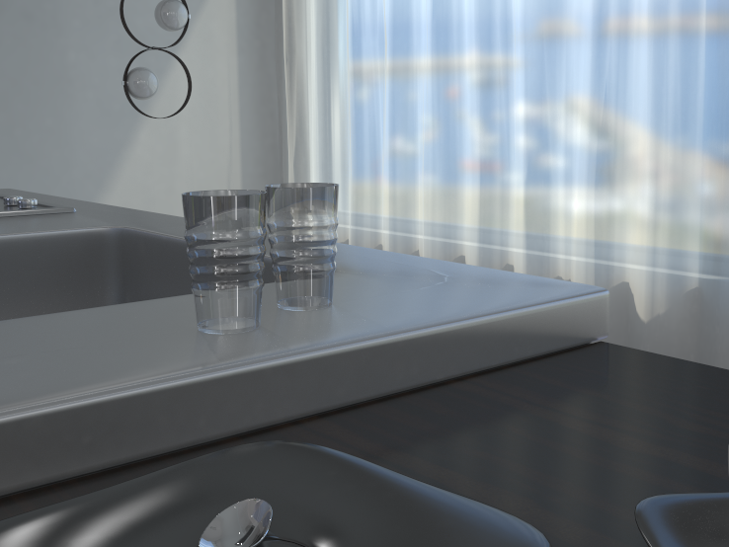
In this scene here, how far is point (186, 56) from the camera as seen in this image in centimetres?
514

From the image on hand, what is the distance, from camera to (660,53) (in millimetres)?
3188

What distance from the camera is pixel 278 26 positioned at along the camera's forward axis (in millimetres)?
5342

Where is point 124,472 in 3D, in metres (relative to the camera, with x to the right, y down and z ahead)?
(-0.16, 0.13, 0.61)

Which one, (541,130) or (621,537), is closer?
(621,537)

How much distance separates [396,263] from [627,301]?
2.62m

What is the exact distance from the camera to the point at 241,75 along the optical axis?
5369mm

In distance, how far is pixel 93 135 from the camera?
4.88m

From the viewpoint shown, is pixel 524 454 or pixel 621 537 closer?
pixel 621 537

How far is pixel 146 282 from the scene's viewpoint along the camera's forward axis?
156 cm

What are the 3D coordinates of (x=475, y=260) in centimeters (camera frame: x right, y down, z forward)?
(52, -6, 410)

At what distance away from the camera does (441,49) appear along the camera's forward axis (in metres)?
4.16

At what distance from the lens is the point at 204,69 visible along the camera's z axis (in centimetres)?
522

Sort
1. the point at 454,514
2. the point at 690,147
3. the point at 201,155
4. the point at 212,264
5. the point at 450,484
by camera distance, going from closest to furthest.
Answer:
1. the point at 454,514
2. the point at 450,484
3. the point at 212,264
4. the point at 690,147
5. the point at 201,155

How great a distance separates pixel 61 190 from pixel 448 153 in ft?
6.97

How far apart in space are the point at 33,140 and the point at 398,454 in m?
4.51

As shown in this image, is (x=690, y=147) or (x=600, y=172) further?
(x=600, y=172)

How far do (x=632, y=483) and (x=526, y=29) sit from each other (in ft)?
11.1

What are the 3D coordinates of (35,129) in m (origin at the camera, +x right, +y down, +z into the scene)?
(-1.73, -0.76, 4.69)

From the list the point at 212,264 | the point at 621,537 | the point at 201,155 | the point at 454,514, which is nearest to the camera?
the point at 454,514

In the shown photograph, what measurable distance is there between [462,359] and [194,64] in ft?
15.4

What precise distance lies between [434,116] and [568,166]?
0.84 metres

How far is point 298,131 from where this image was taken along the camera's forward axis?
5.24m
